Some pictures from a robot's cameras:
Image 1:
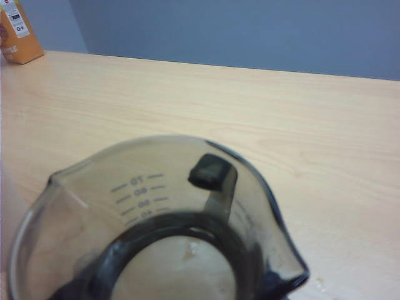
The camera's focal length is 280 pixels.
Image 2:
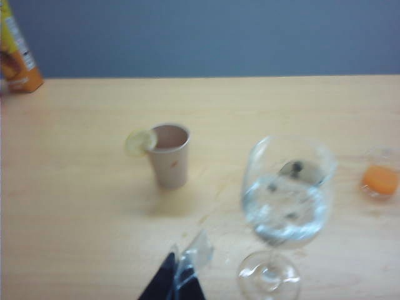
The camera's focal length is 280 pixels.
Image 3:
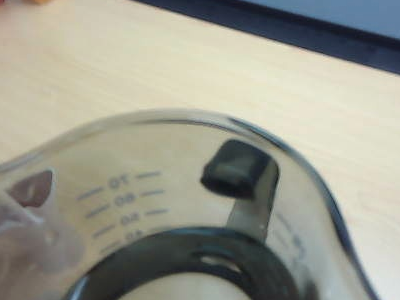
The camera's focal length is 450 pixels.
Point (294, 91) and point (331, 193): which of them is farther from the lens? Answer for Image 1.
point (294, 91)
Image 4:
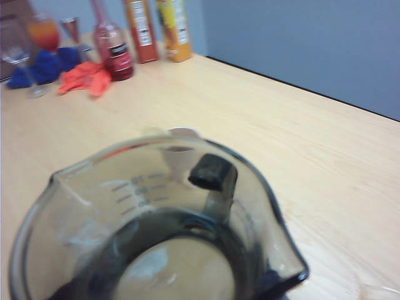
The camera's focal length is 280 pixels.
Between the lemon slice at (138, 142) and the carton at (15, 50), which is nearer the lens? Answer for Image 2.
lemon slice
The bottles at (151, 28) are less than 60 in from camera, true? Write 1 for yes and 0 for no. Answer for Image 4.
1
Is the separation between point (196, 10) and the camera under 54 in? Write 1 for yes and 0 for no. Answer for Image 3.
0
